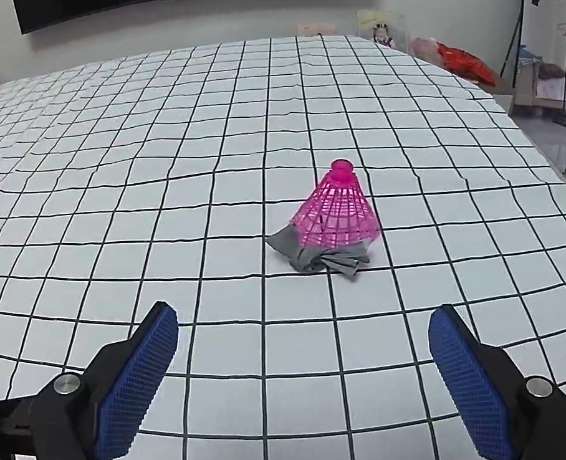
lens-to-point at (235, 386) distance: 21.6 cm
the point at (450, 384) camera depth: 9.2 cm
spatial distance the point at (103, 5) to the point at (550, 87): 207.6 cm
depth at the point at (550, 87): 149.2 cm
